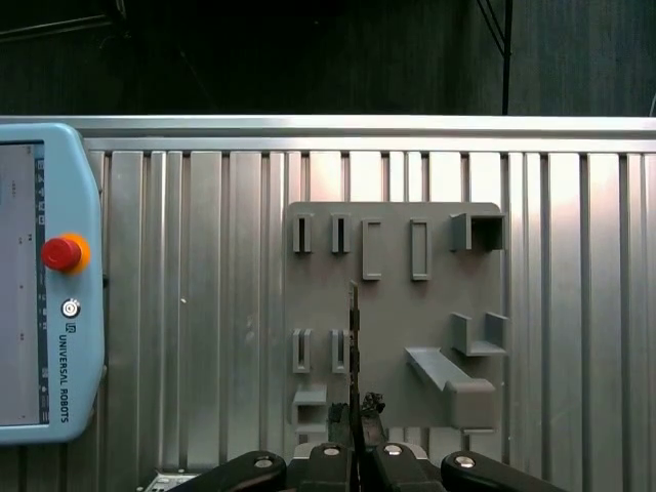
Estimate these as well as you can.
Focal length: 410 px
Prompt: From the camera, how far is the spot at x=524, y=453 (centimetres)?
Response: The camera is 39.3 cm from the spot at x=524, y=453.

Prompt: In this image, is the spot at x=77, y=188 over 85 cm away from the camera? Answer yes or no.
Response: no

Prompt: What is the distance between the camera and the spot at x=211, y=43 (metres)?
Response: I'd estimate 1.245 m.

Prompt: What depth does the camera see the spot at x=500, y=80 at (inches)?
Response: Roughly 48.4 in from the viewpoint.

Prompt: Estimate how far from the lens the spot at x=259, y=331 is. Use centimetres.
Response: Depth: 39.7 cm.

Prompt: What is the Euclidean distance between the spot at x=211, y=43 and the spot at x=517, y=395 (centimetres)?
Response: My estimate is 127.6 cm.

